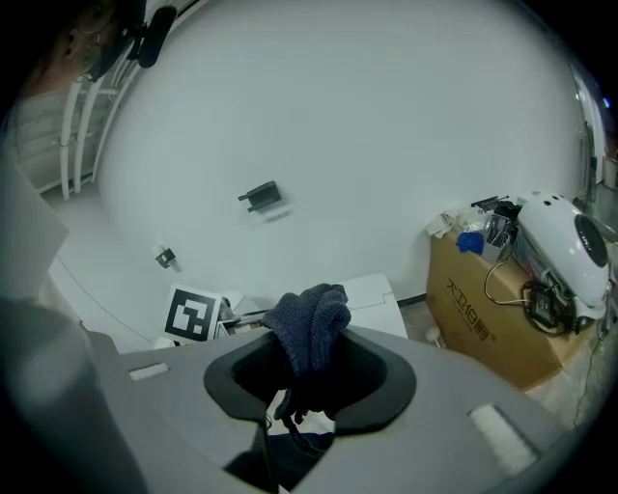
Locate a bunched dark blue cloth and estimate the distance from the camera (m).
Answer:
(310, 324), 0.089 m

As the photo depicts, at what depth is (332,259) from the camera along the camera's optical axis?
0.852 m

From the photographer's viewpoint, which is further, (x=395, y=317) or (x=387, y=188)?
(x=387, y=188)

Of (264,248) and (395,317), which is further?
(264,248)

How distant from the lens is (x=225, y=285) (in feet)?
3.590

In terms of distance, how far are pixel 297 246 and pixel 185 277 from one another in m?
1.190

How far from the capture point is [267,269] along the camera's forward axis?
3.119ft

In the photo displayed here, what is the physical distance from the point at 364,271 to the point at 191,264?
4.444 feet

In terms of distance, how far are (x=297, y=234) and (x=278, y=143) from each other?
0.473 metres

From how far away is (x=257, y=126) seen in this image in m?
0.541

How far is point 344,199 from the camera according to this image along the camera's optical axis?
0.676 metres

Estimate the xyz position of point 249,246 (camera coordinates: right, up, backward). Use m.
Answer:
(-0.375, 0.029, -0.878)

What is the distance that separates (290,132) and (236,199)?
0.443 metres

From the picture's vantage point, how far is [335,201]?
686 mm

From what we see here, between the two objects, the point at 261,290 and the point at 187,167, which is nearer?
the point at 187,167

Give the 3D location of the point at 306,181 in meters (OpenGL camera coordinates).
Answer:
(-0.013, 0.331, -0.656)

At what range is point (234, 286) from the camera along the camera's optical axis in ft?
3.558

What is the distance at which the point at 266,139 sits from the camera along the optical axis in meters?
0.570
